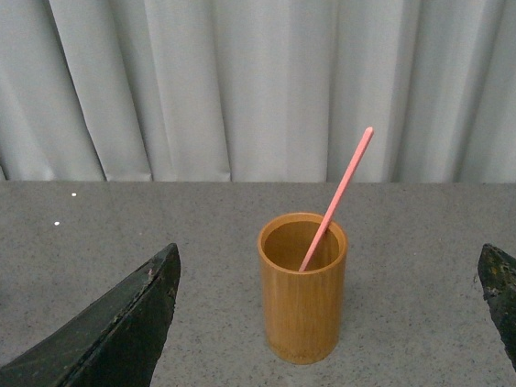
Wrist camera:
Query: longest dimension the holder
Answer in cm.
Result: 14.7 centimetres.
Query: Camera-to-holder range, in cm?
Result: 31.8 centimetres.
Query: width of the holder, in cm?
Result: 7.2 centimetres.
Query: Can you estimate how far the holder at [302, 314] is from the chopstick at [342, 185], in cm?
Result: 11.8 centimetres.
